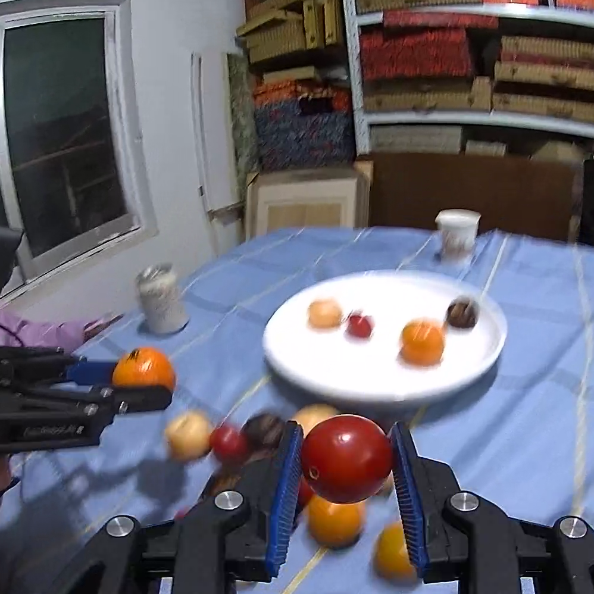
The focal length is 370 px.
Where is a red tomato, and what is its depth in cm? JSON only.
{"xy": [347, 457], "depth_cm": 10.8}
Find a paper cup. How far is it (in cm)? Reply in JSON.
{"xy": [457, 234], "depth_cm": 58.1}
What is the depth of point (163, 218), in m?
1.41
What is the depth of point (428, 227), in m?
1.43
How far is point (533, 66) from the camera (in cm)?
93.8
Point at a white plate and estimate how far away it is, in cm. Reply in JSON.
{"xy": [482, 363], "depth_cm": 31.7}
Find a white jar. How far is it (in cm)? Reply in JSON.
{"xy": [161, 297], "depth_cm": 45.6}
